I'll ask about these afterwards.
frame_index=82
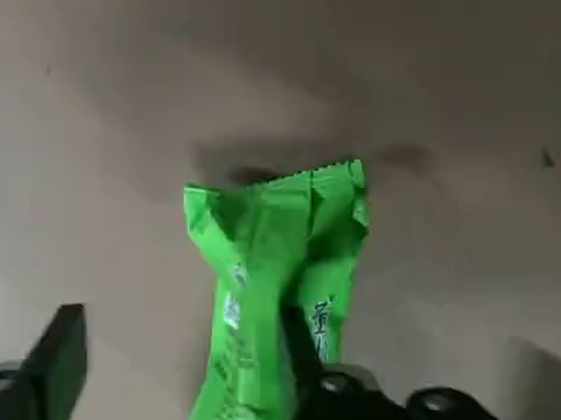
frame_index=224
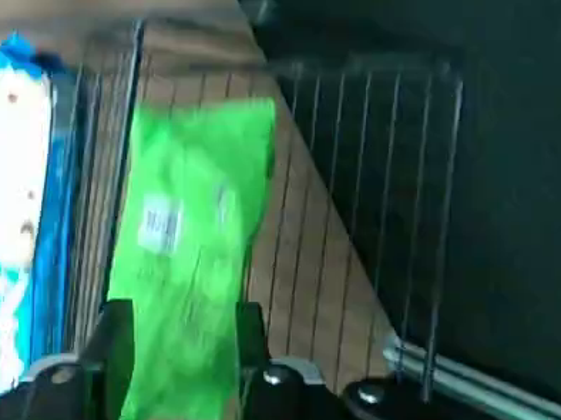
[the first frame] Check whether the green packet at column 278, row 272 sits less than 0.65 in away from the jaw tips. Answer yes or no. No.
